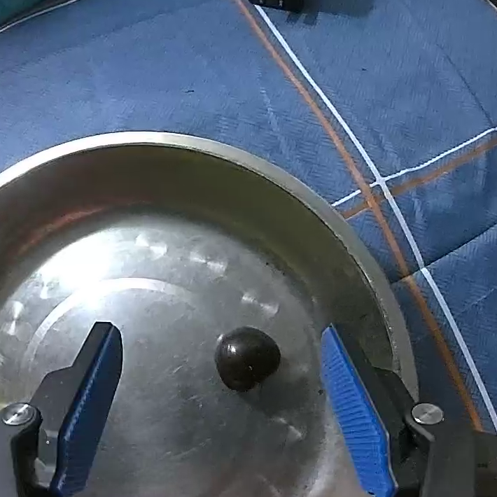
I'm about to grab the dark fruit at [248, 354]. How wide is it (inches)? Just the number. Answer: 1.0
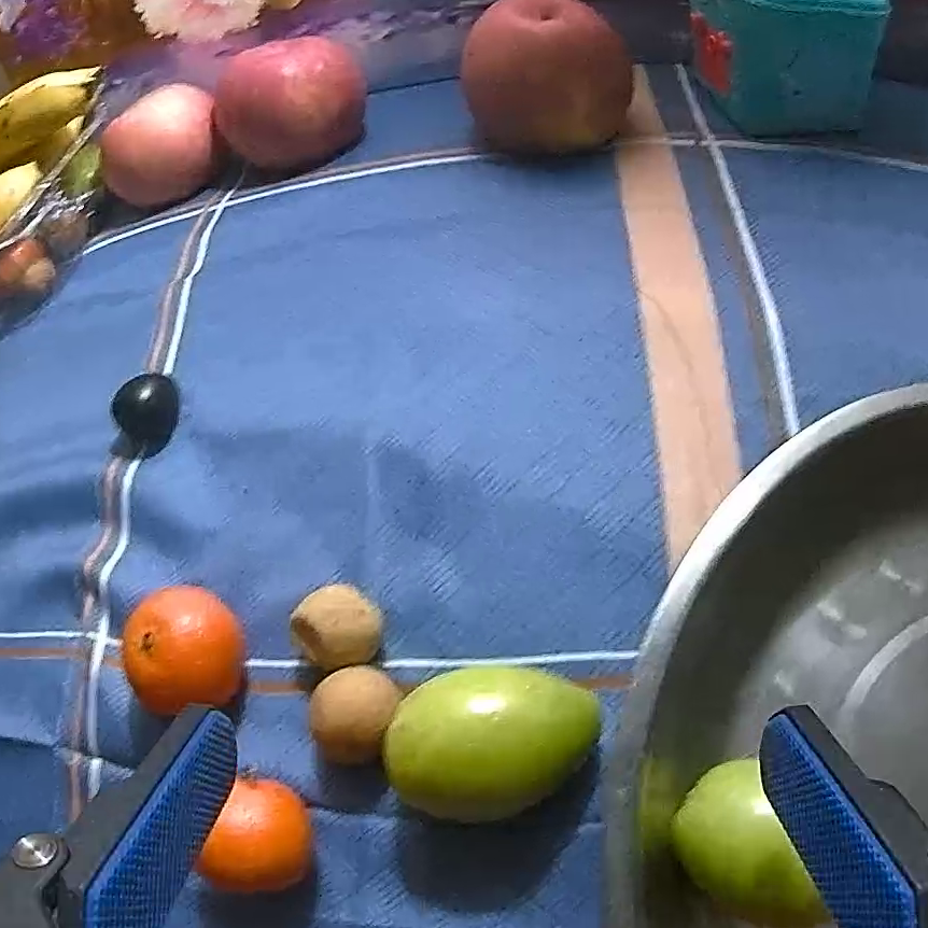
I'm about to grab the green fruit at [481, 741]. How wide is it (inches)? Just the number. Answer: 2.0
